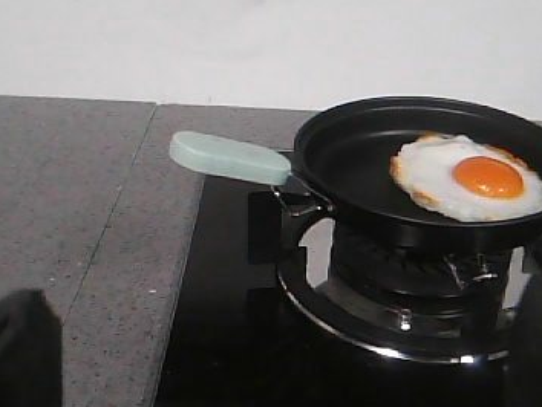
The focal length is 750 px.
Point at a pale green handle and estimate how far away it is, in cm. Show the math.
Pixel: (202, 153)
Opposite edges: (171, 147), (290, 169)
Apparent size = √((290 − 171)² + (169 − 147)²) = 121 px
Actual size ≈ 6.2 cm
Distance = focal length × actual size / apparent size = 750 × 6.2 / 121 = 38.4 cm
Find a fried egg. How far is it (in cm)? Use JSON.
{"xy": [467, 181], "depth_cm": 43.1}
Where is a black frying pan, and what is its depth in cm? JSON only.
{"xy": [345, 146], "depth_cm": 48.9}
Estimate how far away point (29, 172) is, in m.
0.58
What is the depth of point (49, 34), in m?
0.68
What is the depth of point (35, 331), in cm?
9.8
